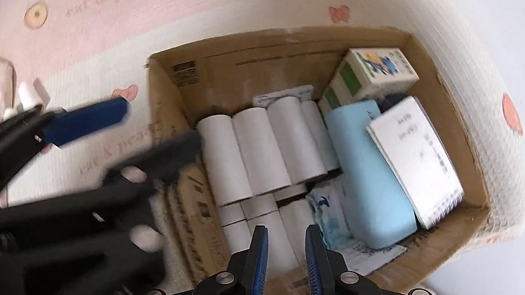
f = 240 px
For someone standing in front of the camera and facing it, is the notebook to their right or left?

left

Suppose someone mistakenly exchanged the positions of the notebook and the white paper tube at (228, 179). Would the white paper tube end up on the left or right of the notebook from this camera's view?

right

